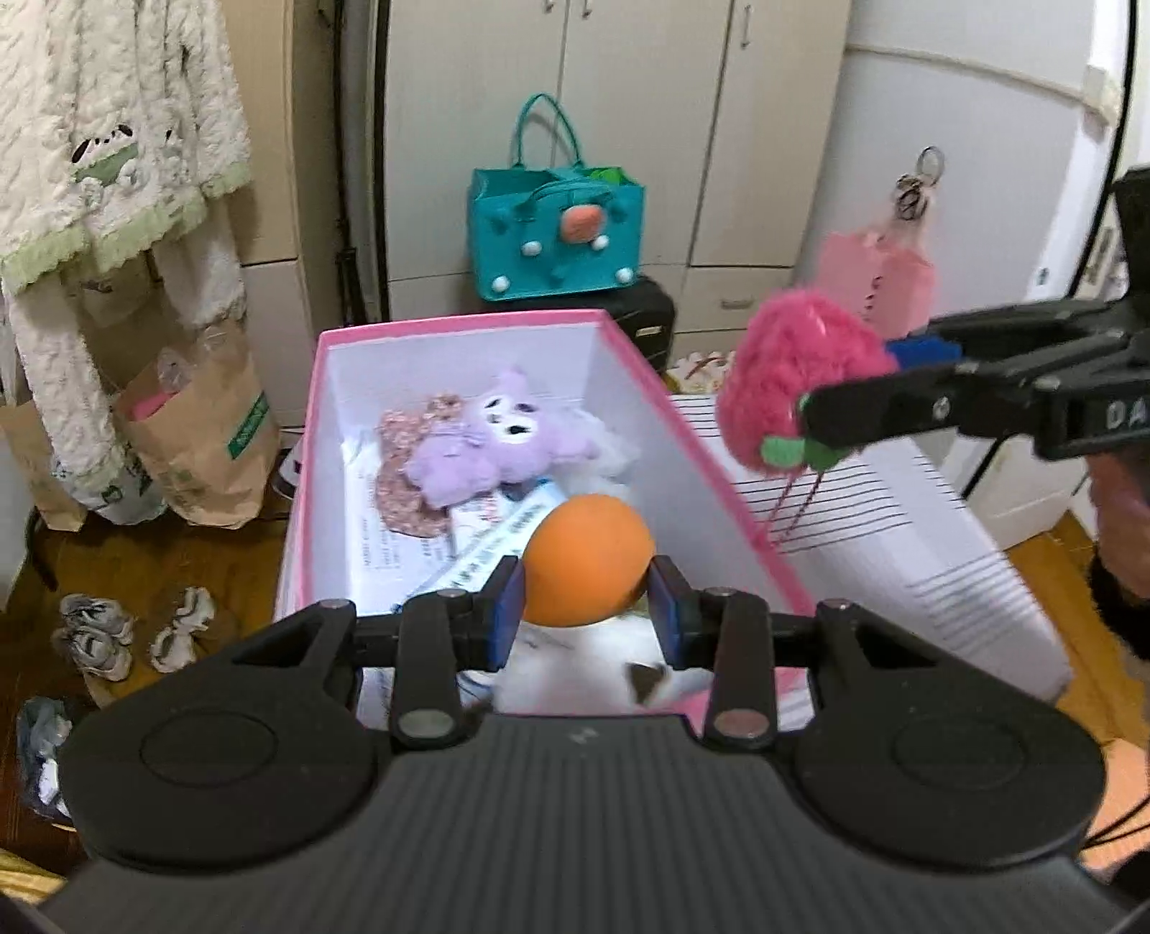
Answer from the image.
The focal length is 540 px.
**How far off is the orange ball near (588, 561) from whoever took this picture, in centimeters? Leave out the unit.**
14.6

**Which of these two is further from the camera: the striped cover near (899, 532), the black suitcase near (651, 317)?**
black suitcase

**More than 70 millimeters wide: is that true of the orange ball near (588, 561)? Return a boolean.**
False

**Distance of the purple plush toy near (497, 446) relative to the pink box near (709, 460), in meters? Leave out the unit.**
0.130

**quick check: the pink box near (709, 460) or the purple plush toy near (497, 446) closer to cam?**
pink box

